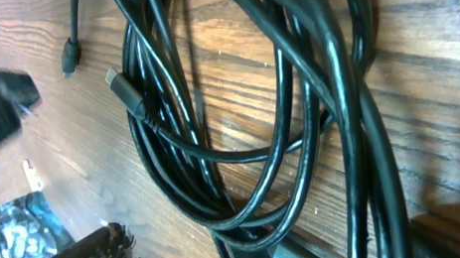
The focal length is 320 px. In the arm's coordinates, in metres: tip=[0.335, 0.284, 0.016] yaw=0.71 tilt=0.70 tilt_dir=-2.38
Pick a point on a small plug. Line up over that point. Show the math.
Small plug: at (72, 47)
Spot straight below the gripper: (296, 217)
Error right in the picture ~ -0.200 m
Error up in the picture ~ 0.023 m
Picture right, in the arm's axes = (cos(yaw), sin(yaw)) = (cos(0.71), sin(0.71)) = (0.758, 0.652)
Picture up, in the arm's axes = (-sin(yaw), cos(yaw)) = (-0.652, 0.758)
Move = error right * picture right + error up * picture up = -0.200 * (0.758, 0.652) + 0.023 * (-0.652, 0.758) = (-0.167, -0.113) m
New position = tip + move = (0.335, 0.284) + (-0.167, -0.113) = (0.168, 0.171) m
Length of the move = sqrt((-0.167)**2 + (-0.113)**2) = 0.202 m
Lined up already (within 0.02 m)? 0.202 >= 0.02, so no
